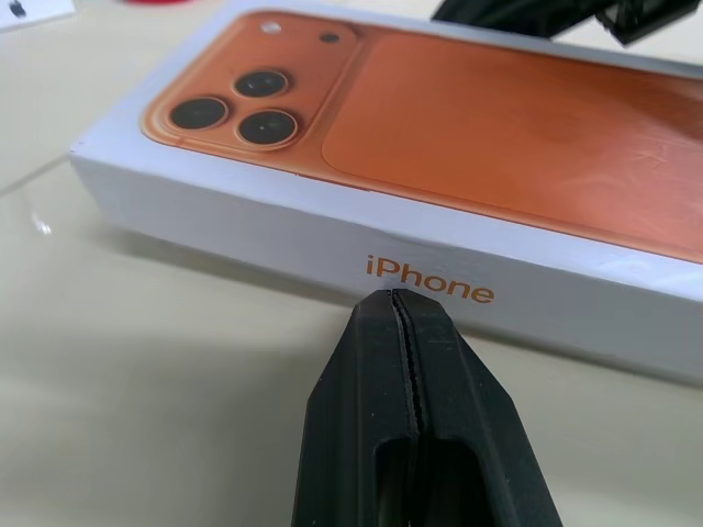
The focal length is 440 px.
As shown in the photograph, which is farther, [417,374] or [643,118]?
[643,118]

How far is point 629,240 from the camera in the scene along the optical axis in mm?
84

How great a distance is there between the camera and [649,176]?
9.6cm

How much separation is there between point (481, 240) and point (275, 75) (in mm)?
73

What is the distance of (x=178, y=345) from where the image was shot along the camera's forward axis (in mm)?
113

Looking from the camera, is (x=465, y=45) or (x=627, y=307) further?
(x=465, y=45)

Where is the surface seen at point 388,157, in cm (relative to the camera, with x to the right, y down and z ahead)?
(0.8, -2.4, 9.5)

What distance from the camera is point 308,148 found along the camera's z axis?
97 mm

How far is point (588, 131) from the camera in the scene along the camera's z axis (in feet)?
0.341

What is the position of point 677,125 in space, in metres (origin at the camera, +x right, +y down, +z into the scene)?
(0.082, -0.035, 0.107)

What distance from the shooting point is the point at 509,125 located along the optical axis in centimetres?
10.3

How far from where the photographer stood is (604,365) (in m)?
0.103

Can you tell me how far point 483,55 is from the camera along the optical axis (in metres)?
0.124

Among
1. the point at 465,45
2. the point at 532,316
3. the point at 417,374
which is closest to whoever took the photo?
the point at 417,374

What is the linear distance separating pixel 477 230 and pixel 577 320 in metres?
0.030

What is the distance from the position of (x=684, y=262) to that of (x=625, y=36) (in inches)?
4.19

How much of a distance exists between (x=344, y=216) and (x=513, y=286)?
3.7 centimetres

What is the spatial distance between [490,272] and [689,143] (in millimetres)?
66

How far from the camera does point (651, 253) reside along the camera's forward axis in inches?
3.25

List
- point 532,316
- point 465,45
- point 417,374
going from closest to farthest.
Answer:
point 417,374, point 532,316, point 465,45

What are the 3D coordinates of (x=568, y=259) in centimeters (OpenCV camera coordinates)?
(4.1, -0.1, 8.1)

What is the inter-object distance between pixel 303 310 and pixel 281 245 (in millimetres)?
25
